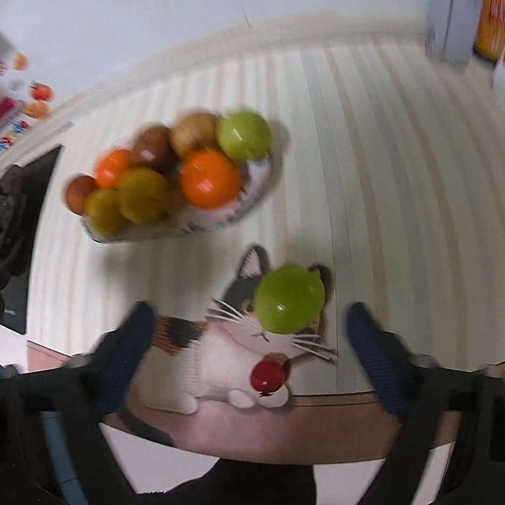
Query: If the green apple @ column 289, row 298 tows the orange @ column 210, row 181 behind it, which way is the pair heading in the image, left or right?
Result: right
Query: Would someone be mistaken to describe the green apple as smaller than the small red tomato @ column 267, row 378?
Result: yes
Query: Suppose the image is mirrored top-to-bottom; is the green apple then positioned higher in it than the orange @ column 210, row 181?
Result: yes
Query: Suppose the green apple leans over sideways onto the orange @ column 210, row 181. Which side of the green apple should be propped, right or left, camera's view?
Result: left
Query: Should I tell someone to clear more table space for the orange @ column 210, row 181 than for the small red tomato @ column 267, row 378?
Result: yes
